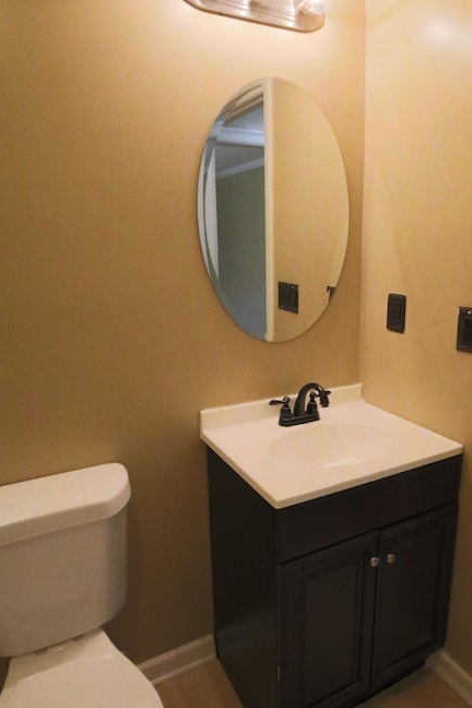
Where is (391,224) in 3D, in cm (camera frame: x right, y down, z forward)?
(54, -45, 153)

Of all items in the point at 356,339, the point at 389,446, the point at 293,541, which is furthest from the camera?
the point at 356,339

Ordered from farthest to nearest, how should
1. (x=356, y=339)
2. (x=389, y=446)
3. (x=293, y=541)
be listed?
1. (x=356, y=339)
2. (x=389, y=446)
3. (x=293, y=541)

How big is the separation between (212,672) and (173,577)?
39 centimetres

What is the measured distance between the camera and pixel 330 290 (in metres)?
1.65

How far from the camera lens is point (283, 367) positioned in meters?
1.63

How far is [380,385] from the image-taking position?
5.49ft

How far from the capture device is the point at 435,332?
4.61 feet

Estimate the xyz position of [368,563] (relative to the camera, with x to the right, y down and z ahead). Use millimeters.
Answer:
(369, 574, 1257)

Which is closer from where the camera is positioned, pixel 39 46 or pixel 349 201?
pixel 39 46

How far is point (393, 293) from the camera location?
156cm

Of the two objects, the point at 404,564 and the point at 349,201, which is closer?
the point at 404,564

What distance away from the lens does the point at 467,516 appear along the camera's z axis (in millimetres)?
1366

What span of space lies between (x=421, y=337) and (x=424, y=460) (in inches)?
16.3

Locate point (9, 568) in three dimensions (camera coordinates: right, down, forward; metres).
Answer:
(-0.54, 0.52, 1.18)

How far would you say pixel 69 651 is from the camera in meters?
1.24

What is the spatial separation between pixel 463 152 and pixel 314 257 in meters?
0.57

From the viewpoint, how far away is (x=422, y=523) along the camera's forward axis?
1321mm

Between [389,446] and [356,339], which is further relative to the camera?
[356,339]

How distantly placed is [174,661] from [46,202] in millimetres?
1538

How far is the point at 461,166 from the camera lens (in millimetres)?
1248

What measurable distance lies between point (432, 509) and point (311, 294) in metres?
0.80

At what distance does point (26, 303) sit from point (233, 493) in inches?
30.5
